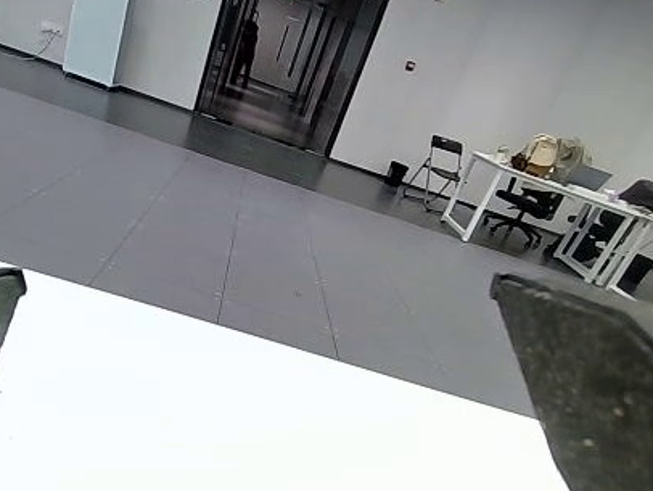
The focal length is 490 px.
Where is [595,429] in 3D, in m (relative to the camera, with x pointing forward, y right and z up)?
(0.075, 0.038, -0.026)

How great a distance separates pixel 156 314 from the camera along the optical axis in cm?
40.6

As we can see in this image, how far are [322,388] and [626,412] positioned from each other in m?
0.350

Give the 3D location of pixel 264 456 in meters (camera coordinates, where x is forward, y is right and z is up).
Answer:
(0.312, -0.040, -0.137)

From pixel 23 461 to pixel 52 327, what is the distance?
12.0 centimetres

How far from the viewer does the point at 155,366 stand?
345mm

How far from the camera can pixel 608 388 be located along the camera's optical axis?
0.072 metres

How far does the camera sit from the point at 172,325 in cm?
40.0

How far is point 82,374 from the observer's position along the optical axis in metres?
0.310

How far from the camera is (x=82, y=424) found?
0.275m

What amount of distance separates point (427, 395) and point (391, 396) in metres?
0.045

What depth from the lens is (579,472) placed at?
79 millimetres

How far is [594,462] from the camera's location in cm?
7.5

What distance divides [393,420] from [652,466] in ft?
1.174

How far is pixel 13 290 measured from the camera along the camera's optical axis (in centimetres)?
8.4

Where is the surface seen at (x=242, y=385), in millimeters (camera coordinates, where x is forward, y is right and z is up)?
(366, -65, -107)
